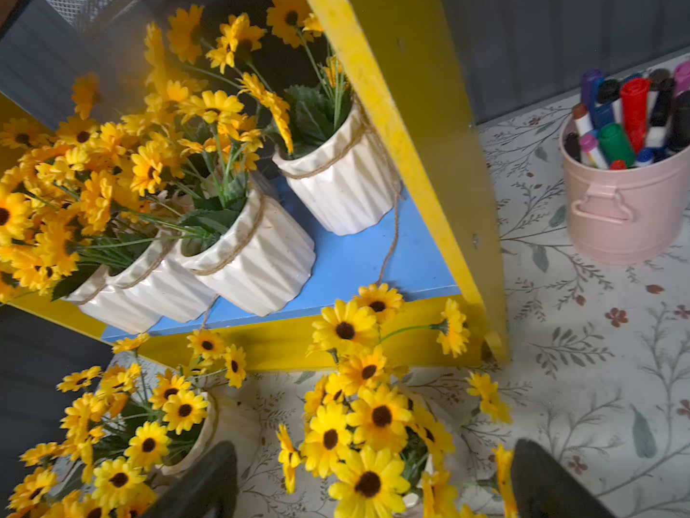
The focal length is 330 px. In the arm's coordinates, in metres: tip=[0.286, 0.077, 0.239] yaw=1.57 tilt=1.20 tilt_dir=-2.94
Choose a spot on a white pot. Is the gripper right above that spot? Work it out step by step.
White pot: pixel (343, 180)
Spot straight below the gripper: (471, 504)
Error right in the picture ≈ -0.052 m
Error up in the picture ≈ 0.196 m
Picture right, in the arm's axes = (cos(yaw), sin(yaw)) = (cos(1.57), sin(1.57)) = (0.001, 1.000)
Picture up, in the arm's axes = (-sin(yaw), cos(yaw)) = (-1.000, 0.001)
Move = error right * picture right + error up * picture up = -0.052 * (0.001, 1.000) + 0.196 * (-1.000, 0.001) = (-0.196, -0.052) m
New position = tip + move = (0.286, 0.077) + (-0.196, -0.052) = (0.090, 0.025) m
Length of the move = sqrt((-0.196)^2 + (-0.052)^2) = 0.203 m
Lined up (within 0.02 m)? 0.203 >= 0.02, so no
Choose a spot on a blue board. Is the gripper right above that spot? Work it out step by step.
Blue board: pixel (350, 257)
Spot straight below the gripper: (471, 504)
Error right in the picture ≈ -0.077 m
Error up in the picture ≈ 0.175 m
Picture right, in the arm's axes = (cos(yaw), sin(yaw)) = (cos(1.57), sin(1.57)) = (0.001, 1.000)
Picture up, in the arm's axes = (-sin(yaw), cos(yaw)) = (-1.000, 0.001)
Move = error right * picture right + error up * picture up = -0.077 * (0.001, 1.000) + 0.175 * (-1.000, 0.001) = (-0.175, -0.077) m
New position = tip + move = (0.286, 0.077) + (-0.175, -0.077) = (0.111, 0.000) m
Length of the move = sqrt((-0.175)^2 + (-0.077)^2) = 0.191 m
Lined up (within 0.02 m)? 0.191 >= 0.02, so no
